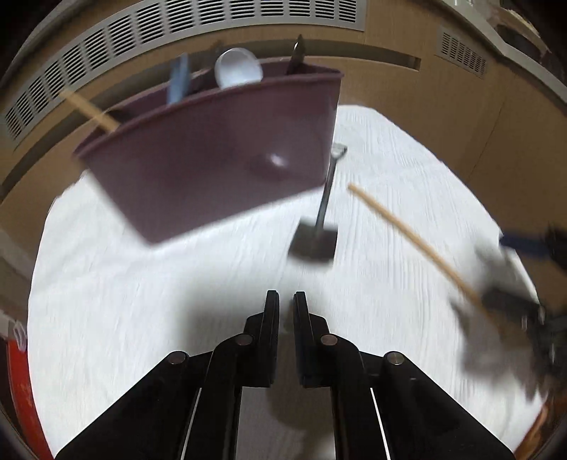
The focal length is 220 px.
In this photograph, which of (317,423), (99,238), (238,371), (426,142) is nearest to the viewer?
(238,371)

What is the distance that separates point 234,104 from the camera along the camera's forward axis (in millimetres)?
96

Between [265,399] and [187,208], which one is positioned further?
[187,208]

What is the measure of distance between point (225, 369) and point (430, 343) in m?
0.141

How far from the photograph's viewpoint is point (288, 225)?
17.7cm

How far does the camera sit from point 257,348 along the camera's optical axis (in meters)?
0.075

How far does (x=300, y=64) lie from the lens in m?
0.131

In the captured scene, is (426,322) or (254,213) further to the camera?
(254,213)

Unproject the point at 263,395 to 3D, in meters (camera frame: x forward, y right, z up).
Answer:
(0.108, -0.013, -0.096)

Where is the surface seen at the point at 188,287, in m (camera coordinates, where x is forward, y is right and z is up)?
(0.149, -0.072, -0.036)

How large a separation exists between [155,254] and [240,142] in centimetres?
12.0

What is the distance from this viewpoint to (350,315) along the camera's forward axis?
0.136m

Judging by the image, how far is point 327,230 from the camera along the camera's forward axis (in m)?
0.174

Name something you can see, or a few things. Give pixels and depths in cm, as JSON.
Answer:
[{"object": "small metal shovel-shaped spoon", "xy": [315, 237], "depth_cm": 17.0}, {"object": "maroon bin", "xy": [220, 155], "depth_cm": 12.6}, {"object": "wooden chopstick", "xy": [410, 233], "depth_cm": 16.9}]

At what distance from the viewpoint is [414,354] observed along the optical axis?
0.116 m

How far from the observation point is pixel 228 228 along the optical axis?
17.7cm

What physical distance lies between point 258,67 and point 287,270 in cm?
15.7

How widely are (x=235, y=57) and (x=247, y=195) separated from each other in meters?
0.110
